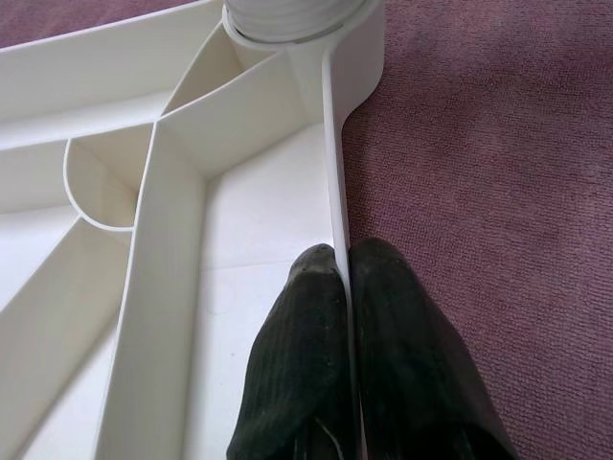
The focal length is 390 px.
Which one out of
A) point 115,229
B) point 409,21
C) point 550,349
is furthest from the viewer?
point 409,21

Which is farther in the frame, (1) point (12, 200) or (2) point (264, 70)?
(1) point (12, 200)

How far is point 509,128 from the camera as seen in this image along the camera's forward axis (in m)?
0.144

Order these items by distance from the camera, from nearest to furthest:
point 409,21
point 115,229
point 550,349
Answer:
point 550,349 → point 115,229 → point 409,21

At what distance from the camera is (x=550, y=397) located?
10.3 centimetres

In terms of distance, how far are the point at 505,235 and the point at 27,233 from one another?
21.4 cm

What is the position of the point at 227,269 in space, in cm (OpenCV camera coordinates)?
(-3.1, 1.4, 14.5)

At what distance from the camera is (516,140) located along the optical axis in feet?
0.463

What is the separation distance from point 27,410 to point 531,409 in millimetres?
166

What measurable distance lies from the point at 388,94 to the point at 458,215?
6.6 centimetres

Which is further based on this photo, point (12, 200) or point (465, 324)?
point (12, 200)

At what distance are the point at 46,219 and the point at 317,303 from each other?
182 millimetres

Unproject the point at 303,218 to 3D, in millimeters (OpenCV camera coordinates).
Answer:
(-3, -5, 145)

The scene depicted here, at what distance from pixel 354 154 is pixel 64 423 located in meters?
0.148

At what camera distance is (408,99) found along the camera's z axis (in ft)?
0.538

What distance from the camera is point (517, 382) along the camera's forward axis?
0.107 meters

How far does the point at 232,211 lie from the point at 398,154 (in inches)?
2.75

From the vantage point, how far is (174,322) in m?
0.131

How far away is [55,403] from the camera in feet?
0.472

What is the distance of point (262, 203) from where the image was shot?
0.154 metres

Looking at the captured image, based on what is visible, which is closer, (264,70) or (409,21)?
(264,70)

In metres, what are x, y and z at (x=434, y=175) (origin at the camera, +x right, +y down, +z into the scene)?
(0.046, -0.021, 0.144)

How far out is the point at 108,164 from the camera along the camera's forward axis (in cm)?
16.2
